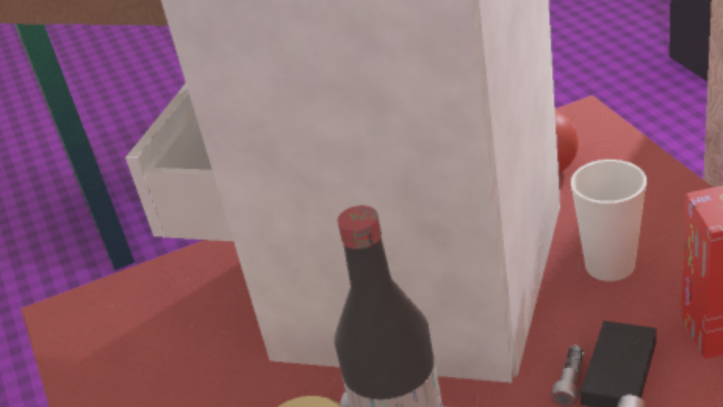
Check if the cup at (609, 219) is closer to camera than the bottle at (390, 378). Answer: no
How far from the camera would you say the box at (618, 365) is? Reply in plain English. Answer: The camera is separated from the box at (618, 365) by 999 millimeters.
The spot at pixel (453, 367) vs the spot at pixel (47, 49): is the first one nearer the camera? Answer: yes
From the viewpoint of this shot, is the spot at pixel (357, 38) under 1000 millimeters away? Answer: yes
